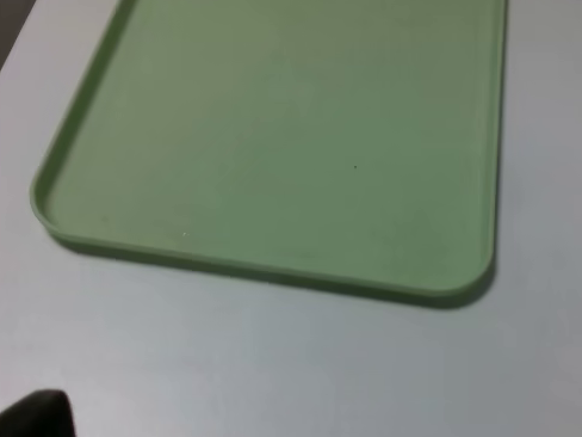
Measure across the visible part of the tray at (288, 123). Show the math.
Actual span ≈ 25.8 cm
Edge pixels: (68, 112), (497, 133)
Span in the image = √((497 - 68)² + (133 - 112)²) = 430 px
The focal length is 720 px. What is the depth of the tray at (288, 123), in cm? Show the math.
Distance from the camera = focal length · actual span / span in the image = 720 · 25.8 / 430 = 43.2 cm
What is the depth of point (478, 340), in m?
0.376
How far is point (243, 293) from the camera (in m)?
0.383
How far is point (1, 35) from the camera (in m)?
0.510
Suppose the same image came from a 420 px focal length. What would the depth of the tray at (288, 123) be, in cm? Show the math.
Distance from the camera = focal length · actual span / span in the image = 420 · 25.8 / 430 = 25.2 cm
